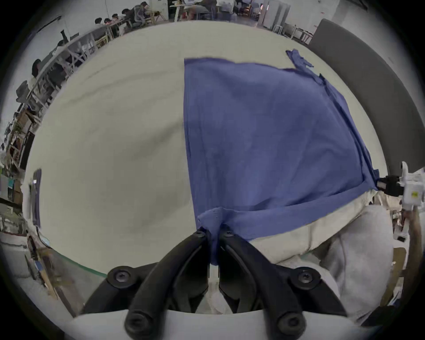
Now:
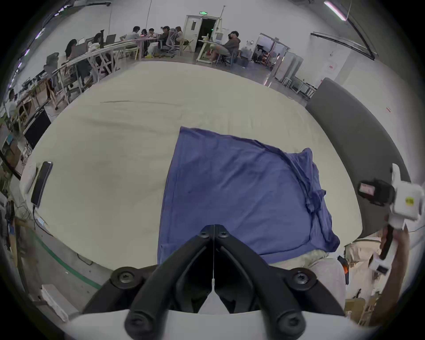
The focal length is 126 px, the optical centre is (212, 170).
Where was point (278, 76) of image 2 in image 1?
[267, 24]
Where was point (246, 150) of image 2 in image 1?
[274, 75]
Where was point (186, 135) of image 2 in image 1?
[194, 66]
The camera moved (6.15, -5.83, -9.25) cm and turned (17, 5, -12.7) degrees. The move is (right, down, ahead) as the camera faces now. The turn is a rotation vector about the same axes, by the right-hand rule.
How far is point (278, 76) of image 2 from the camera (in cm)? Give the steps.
Same point in image 1: (267, 24)
Lens distortion: too large to triangulate
Depth by eye ≈ 464.9 cm
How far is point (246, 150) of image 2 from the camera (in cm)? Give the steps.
Same point in image 1: (274, 75)
Lens distortion: too large to triangulate
Depth by eye ≈ 39.2 cm
